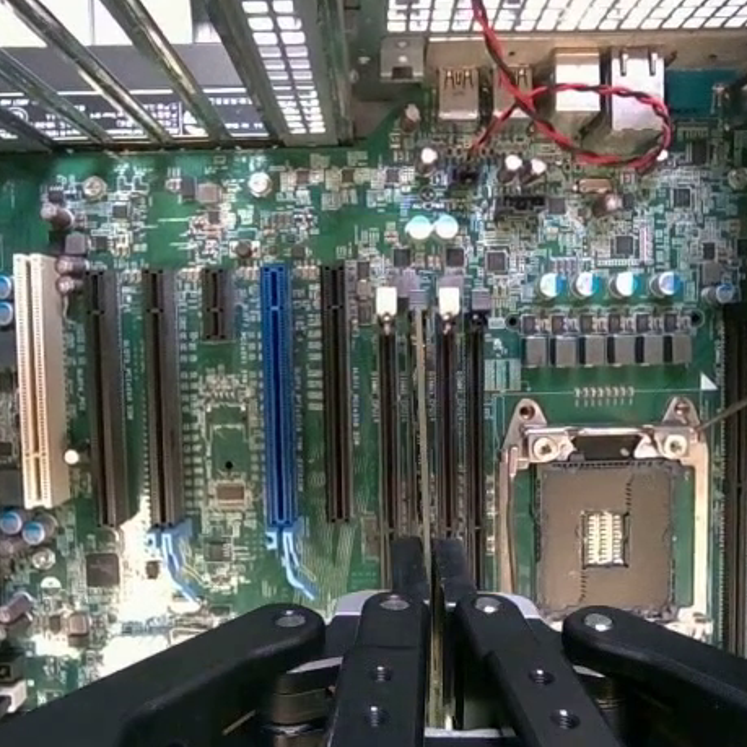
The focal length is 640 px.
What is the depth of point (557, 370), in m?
0.231
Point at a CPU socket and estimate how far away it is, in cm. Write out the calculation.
Pixel: (606, 528)
Edge pixels: (498, 519), (708, 517)
Span in the image = sqrt((708 - 498)^2 + (519 - 517)^2) = 210 px
Physical span ≈ 7.8 cm
Distance = focal length * physical span / span in the image = 640 * 7.8 / 210 = 23.8 cm
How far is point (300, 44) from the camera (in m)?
0.150
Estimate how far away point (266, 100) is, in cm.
18.4
